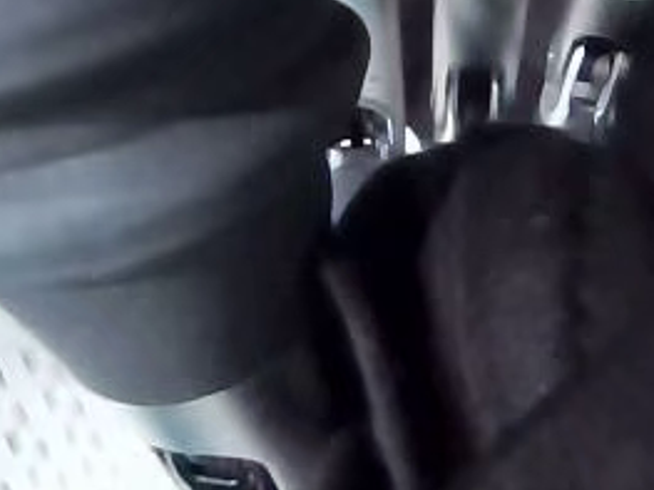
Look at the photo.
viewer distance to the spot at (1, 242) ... 6.4 centimeters
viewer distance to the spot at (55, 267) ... 6.4 centimeters
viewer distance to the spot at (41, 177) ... 6.3 centimeters
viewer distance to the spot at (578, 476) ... 5.5 centimeters
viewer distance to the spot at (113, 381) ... 6.9 centimeters
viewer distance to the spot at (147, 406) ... 7.1 centimeters
